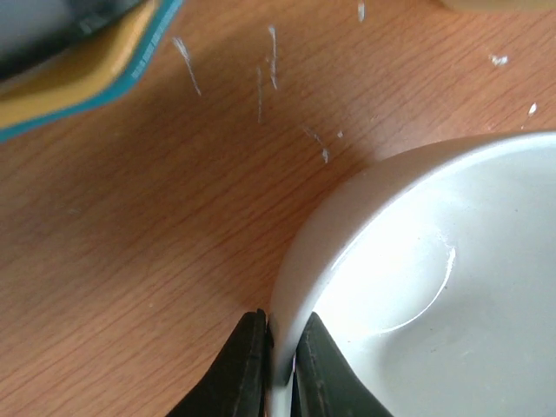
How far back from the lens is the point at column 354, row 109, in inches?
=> Around 5.3 in.
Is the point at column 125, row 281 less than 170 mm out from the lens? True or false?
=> True.
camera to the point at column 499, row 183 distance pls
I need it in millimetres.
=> Around 113 mm.
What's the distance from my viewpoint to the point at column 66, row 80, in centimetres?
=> Around 7.1 cm.
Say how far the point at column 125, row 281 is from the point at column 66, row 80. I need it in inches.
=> Around 3.0 in.
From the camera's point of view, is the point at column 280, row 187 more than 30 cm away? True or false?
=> False.
